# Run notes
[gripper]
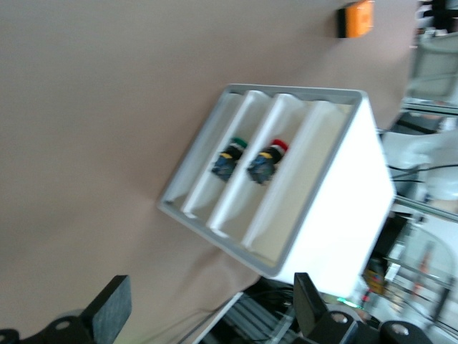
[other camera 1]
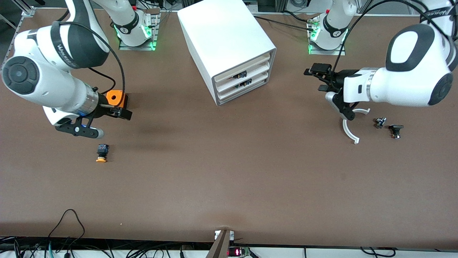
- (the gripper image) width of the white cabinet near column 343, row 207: 0.28 metres
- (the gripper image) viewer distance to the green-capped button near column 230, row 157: 0.48 metres
